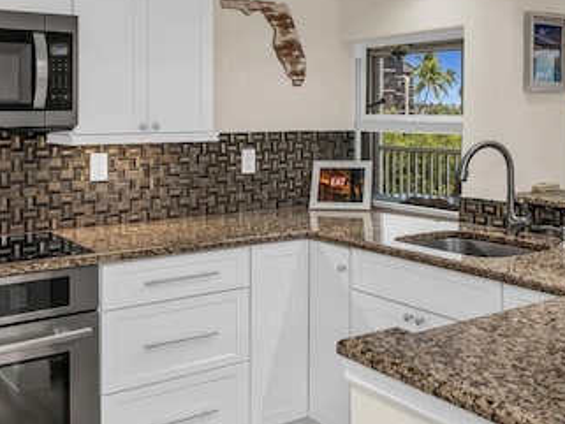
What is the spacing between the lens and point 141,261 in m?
2.87

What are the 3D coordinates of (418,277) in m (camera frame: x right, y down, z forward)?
(0.50, 0.24, 2.77)

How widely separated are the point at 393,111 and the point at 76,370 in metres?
2.15

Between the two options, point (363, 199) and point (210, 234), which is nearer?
point (210, 234)

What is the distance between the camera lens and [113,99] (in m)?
3.11

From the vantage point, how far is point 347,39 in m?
4.08

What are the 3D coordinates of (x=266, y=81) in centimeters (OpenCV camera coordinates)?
(-8, -68, 393)

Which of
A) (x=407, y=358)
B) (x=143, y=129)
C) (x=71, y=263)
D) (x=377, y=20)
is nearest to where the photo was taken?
(x=407, y=358)

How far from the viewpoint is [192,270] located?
2988 millimetres

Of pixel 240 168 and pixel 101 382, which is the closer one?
pixel 101 382

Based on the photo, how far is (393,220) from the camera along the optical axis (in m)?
3.60

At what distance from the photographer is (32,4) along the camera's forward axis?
2879 mm

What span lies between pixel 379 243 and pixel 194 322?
0.78 meters

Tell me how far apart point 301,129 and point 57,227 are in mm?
1388

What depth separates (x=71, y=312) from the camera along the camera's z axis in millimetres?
2751

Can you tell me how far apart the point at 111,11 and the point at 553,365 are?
2.33 m

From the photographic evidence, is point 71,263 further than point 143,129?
No

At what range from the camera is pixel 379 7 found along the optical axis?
3.81 m

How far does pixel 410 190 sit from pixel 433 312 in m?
1.37

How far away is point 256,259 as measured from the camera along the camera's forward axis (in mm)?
3137

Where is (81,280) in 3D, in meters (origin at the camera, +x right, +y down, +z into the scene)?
(-0.70, 0.23, 2.76)

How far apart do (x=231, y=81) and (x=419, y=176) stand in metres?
1.10

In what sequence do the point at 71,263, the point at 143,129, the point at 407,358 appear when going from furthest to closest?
1. the point at 143,129
2. the point at 71,263
3. the point at 407,358
